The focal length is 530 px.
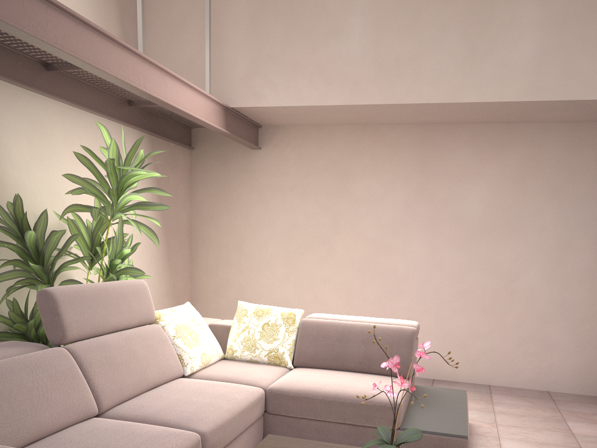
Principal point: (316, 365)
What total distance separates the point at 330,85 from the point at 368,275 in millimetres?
1621

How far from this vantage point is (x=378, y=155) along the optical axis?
15.4ft

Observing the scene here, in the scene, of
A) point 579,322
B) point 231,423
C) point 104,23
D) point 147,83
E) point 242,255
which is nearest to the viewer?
point 231,423

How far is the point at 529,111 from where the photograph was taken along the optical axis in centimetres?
398

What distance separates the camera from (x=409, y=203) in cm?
471

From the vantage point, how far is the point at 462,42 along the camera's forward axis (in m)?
3.75

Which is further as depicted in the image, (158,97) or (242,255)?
(242,255)

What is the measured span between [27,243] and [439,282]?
3.30 metres

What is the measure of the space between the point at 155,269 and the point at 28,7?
2545 millimetres

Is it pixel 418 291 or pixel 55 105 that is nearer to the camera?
pixel 55 105

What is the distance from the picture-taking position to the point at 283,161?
4.93m

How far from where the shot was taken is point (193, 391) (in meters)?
2.82

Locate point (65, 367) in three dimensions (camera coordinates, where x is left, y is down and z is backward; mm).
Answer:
(1097, 8, -2312)

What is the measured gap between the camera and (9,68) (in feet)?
10.1

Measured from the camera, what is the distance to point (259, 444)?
2.25 meters

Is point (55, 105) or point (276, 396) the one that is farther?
point (55, 105)

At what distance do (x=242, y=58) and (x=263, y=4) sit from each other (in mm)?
402

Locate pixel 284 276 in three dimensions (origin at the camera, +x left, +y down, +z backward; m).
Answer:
(0.31, -0.87, -5.15)

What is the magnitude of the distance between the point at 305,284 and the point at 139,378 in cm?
266

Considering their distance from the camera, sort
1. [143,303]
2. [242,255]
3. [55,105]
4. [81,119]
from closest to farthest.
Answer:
[143,303] < [55,105] < [81,119] < [242,255]

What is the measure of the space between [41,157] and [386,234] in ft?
9.17

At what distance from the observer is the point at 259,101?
13.8 feet

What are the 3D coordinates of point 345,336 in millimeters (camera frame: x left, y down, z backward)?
(-191, -191, -3484)
